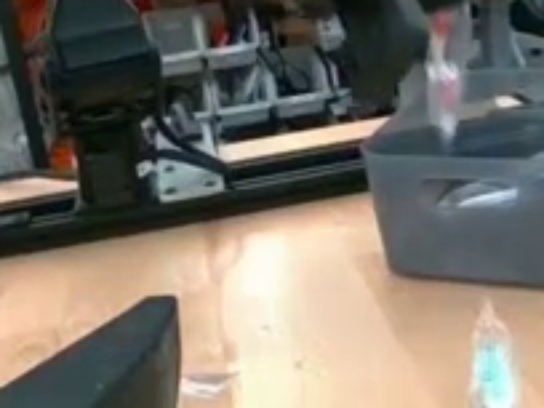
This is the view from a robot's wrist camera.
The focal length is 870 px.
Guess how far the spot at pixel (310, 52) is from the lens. 231.1 cm
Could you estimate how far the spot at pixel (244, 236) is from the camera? 63.1 cm
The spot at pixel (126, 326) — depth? 9.6 cm
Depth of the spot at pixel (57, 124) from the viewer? 64.1 cm
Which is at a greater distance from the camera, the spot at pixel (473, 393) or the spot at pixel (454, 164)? the spot at pixel (454, 164)
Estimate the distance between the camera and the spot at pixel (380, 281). 53.4 cm
